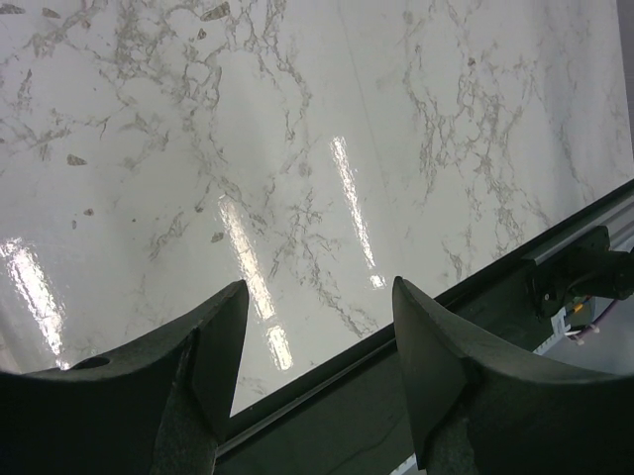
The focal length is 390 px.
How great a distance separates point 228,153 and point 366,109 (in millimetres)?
139

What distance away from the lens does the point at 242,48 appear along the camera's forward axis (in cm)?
29.8

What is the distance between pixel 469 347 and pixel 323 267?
26.3 centimetres

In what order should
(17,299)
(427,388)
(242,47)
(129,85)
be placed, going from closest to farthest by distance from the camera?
1. (427,388)
2. (17,299)
3. (129,85)
4. (242,47)

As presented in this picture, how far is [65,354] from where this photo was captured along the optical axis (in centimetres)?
24.9

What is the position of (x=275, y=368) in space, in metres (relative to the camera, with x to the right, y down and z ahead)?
(-0.039, 0.108, 0.324)

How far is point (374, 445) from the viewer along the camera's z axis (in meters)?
0.38

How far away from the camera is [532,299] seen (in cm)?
49.4

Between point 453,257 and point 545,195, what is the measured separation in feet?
0.62

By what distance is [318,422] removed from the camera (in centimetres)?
34.5

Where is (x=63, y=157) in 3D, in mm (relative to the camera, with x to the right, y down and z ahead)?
(-164, -52, 244)

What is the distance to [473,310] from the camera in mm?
442

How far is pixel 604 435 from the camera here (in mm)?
42

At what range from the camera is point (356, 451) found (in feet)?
1.20

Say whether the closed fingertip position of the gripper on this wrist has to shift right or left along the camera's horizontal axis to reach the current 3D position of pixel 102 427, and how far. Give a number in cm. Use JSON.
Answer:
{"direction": "left", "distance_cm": 3.0}

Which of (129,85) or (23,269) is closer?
(23,269)

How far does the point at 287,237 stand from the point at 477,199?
0.789 feet

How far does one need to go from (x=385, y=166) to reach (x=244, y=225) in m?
0.15

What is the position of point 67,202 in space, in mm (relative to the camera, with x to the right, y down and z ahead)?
(-163, -24, 246)

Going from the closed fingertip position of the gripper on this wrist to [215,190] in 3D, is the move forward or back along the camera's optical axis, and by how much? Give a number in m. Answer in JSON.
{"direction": "forward", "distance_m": 0.143}

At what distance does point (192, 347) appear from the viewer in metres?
0.09

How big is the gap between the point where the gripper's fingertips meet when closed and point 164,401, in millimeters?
83

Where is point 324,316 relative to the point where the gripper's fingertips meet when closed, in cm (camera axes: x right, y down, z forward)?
(0.3, 5.0, 19.7)

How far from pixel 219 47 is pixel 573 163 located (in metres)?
0.50

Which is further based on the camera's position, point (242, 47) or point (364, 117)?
point (364, 117)

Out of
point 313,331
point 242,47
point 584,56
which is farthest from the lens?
point 584,56

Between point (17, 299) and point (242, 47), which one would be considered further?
point (242, 47)
